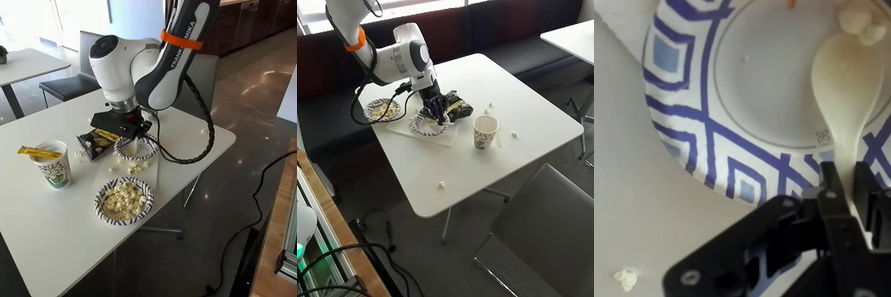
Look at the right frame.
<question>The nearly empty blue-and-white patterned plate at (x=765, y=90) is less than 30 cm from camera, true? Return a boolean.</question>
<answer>true</answer>
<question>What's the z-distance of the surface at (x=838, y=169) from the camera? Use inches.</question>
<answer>6.1 in or so.</answer>
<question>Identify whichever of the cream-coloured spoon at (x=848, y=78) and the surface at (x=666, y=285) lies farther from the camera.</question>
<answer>That would be the cream-coloured spoon at (x=848, y=78).</answer>
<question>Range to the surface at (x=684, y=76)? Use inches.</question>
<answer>The camera is 6.1 in from the surface at (x=684, y=76).</answer>
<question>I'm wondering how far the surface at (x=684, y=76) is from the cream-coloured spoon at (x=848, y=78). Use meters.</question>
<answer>Straight line: 0.085 m.</answer>
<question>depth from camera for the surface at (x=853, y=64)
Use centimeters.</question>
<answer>Looks like 15.6 cm.</answer>
